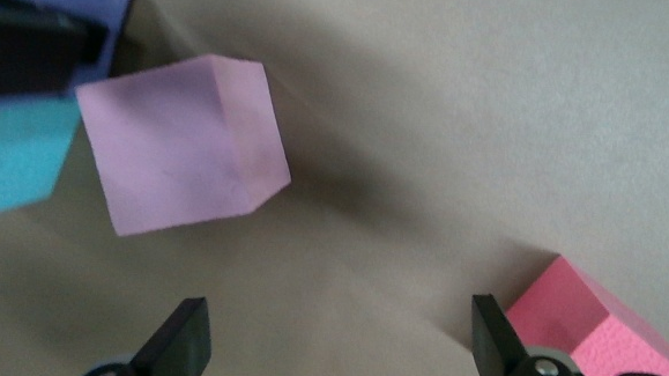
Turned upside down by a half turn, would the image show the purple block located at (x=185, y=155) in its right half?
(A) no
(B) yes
(B) yes
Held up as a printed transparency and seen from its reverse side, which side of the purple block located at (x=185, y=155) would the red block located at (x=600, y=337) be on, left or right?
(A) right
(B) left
(B) left
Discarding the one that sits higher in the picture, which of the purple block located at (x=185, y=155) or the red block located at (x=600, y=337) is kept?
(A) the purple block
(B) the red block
(B) the red block
